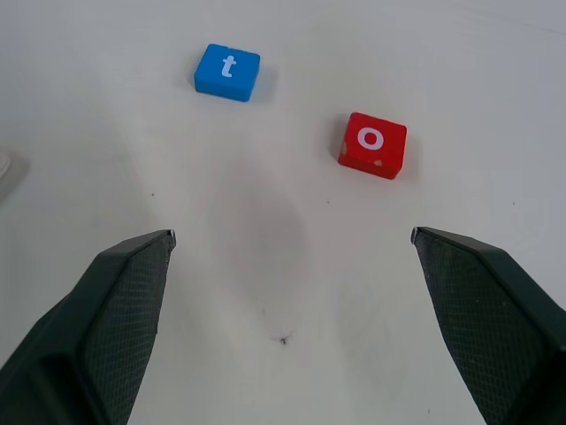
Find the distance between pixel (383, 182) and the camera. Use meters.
Close to 0.181m.

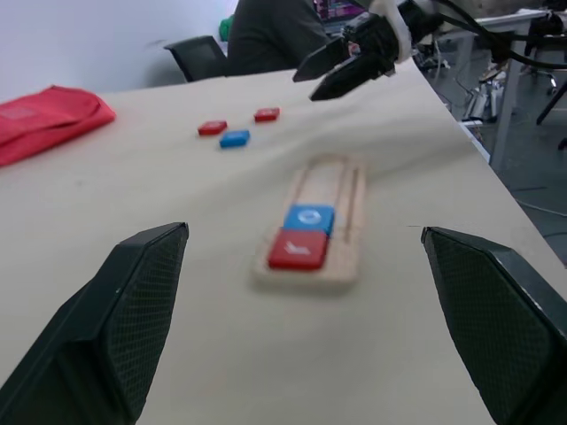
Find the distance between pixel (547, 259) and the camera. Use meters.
Close to 0.183m.

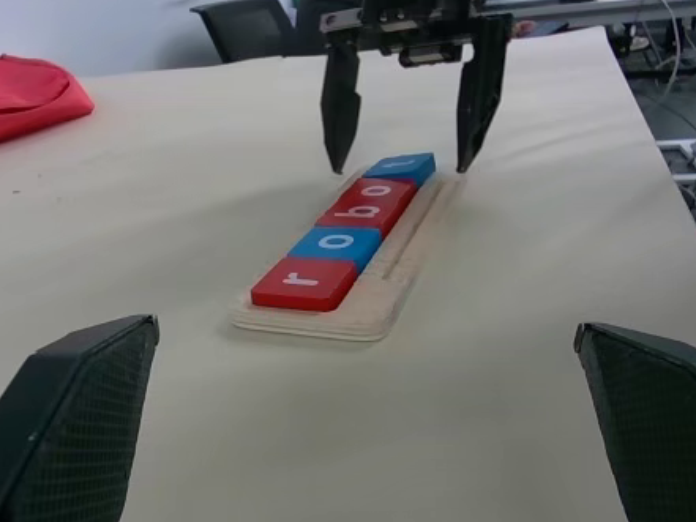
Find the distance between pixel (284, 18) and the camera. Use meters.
Close to 1.313m.

